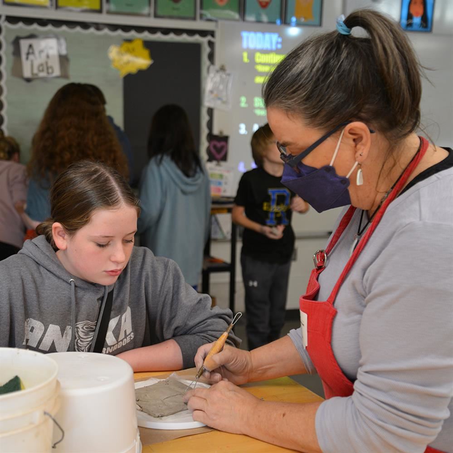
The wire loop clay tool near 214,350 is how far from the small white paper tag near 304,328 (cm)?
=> 15.3
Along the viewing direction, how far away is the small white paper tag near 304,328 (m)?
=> 1.240
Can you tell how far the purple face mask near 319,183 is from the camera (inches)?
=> 47.5
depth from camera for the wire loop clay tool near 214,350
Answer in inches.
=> 51.9
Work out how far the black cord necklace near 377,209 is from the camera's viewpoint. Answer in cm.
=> 121.1
